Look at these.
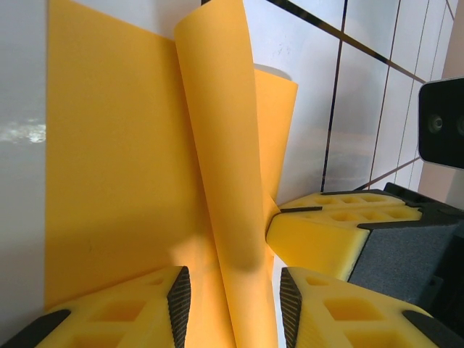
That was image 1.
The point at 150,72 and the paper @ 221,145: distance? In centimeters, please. 2.7
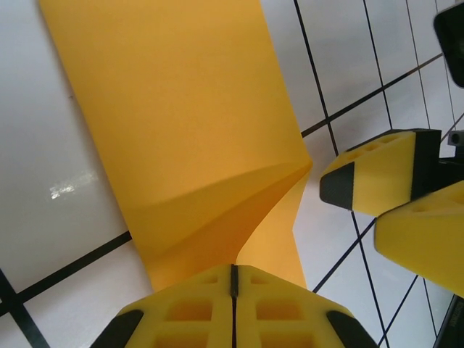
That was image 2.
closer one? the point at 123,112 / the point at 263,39 point at 123,112
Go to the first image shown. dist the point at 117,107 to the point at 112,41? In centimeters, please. 1.5
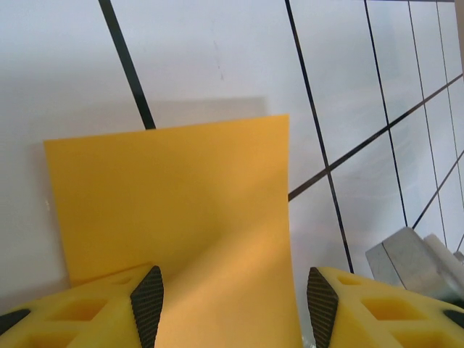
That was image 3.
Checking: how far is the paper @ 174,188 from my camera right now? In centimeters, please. 10.3
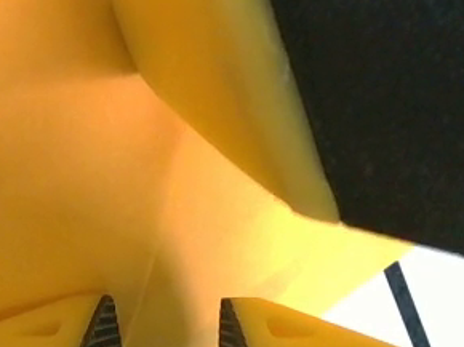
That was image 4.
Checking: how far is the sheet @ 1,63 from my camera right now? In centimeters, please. 8.0
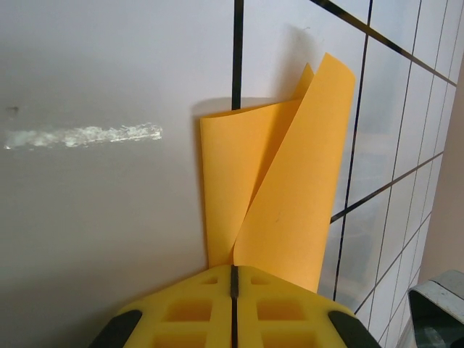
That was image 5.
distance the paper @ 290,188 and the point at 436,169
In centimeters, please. 43.2
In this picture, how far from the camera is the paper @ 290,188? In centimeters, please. 10.0
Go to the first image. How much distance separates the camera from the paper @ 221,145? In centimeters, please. 8.2
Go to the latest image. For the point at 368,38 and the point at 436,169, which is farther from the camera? point at 436,169
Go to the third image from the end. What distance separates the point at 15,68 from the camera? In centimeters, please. 7.6
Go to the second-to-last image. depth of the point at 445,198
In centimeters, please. 5.6
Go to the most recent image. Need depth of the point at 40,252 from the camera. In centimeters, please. 5.4
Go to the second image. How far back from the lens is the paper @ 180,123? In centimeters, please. 13.1
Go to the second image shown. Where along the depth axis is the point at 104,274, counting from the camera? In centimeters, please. 11.1
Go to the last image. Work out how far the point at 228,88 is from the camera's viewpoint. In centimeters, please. 8.2
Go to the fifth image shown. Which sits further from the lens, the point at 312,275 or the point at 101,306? point at 312,275
